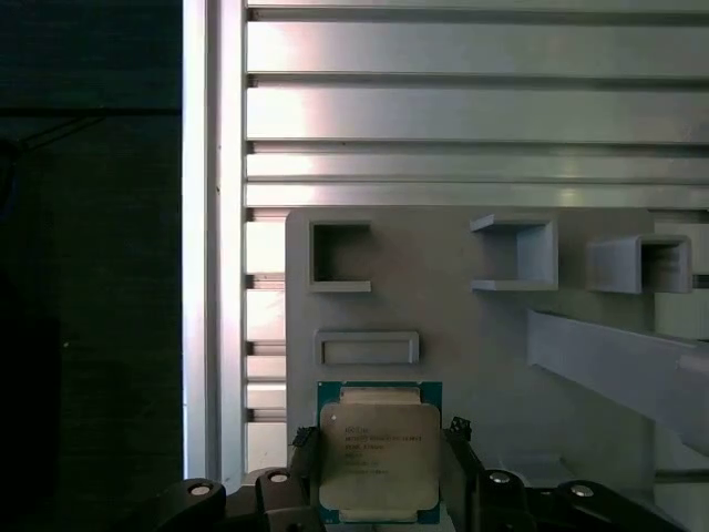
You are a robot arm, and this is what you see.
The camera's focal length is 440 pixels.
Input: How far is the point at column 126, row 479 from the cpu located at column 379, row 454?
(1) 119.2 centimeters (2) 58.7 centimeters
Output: (1) 119.2 centimeters
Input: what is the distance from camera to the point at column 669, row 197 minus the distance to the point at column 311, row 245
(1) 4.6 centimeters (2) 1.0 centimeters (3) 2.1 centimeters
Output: (1) 4.6 centimeters
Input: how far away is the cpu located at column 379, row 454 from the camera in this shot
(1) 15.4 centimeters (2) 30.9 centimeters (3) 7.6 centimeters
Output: (1) 15.4 centimeters
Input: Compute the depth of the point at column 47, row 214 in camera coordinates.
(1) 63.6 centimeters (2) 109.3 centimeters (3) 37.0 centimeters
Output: (2) 109.3 centimeters
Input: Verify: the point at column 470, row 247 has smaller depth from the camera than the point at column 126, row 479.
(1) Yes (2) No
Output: (1) Yes
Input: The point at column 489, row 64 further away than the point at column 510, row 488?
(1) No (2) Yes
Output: (2) Yes
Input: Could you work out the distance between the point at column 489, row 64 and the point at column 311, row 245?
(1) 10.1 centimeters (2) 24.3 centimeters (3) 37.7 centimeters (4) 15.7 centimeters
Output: (4) 15.7 centimeters
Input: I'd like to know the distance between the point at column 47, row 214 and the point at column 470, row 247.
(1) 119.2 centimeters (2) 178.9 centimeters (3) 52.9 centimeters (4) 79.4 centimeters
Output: (1) 119.2 centimeters
